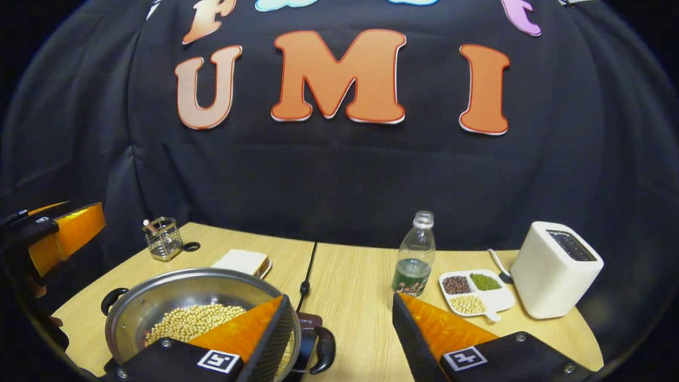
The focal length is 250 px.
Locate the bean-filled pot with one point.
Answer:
(189, 308)

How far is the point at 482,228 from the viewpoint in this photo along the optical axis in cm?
58.2

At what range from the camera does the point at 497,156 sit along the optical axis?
521 mm

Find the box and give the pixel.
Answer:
[554,269]

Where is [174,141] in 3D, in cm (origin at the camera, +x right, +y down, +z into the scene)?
(-51.1, -18.9, 62.8)

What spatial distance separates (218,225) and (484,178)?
2.526 ft

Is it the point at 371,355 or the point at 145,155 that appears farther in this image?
the point at 145,155

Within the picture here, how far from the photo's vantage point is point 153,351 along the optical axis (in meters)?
0.052

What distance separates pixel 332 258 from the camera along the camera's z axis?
528 millimetres

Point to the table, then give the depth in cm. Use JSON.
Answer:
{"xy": [353, 368], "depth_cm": 24.6}

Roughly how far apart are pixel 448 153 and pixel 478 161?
0.087 m

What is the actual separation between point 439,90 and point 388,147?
0.202m

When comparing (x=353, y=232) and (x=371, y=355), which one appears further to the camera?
(x=353, y=232)

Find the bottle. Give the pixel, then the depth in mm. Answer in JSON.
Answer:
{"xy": [414, 256], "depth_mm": 296}

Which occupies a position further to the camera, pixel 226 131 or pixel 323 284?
pixel 226 131

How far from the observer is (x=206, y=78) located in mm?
547

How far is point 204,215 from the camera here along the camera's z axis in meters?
0.691

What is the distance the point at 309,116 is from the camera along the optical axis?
548mm

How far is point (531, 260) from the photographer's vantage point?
1.073 feet

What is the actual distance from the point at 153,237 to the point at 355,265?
1.632 feet

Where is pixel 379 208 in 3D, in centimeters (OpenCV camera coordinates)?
(9.9, 4.6, 59.6)
